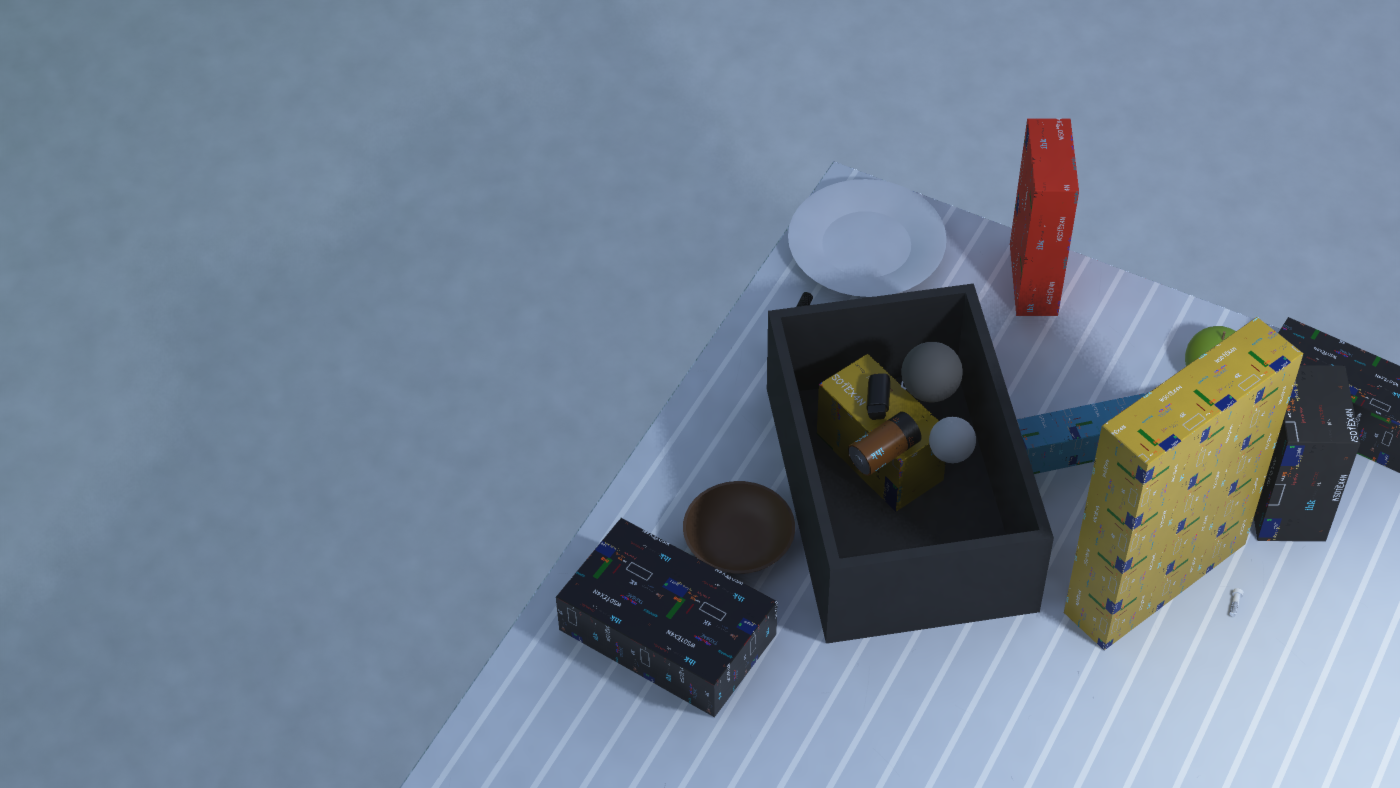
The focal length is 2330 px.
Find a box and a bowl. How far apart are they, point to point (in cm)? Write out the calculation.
Box: at (667, 616), depth: about 207.2 cm
Bowl: at (739, 527), depth: about 219.5 cm
Offset in the image plane: about 9.8 cm
Depth offset = 219.5 - 207.2 = 12.3 cm
Straight-line distance = sqrt(offset in the image plane^2 + depth offset^2) = sqrt(9.8^2 + 12.3^2) = 15.7 cm
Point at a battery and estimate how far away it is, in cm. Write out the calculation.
Location: (884, 443)
Edge pixels: (854, 463), (915, 423)
Size in pixels = sqrt((915 - 854)^2 + (463 - 423)^2) = 73 px
Real size: about 6.8 cm
Depth = focal length * real size / size in pixels = 2330 * 6.8 / 73 = 217.0 cm
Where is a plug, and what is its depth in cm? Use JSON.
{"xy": [878, 396], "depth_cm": 216.8}
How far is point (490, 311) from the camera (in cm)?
320.2
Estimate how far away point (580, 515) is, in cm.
298.8
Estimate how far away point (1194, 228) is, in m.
3.283
